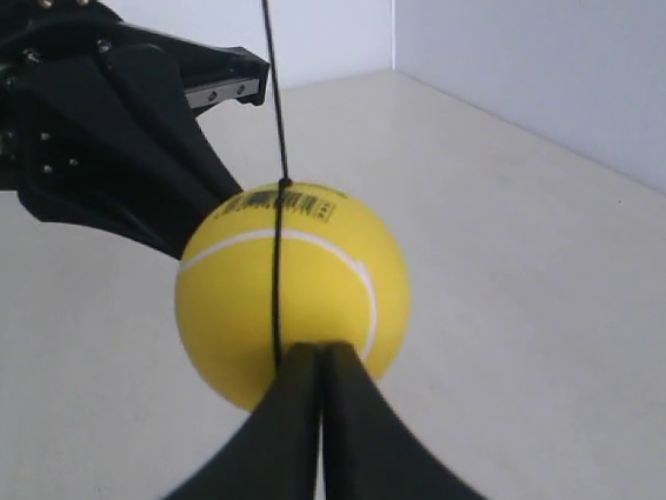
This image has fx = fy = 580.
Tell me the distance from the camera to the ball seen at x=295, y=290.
4.5 inches.
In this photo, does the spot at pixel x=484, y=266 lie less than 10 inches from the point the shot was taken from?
Nope.
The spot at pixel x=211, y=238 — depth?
4.8 inches.
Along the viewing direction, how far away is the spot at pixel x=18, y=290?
17.5 inches.
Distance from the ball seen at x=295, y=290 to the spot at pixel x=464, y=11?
28.9 inches.
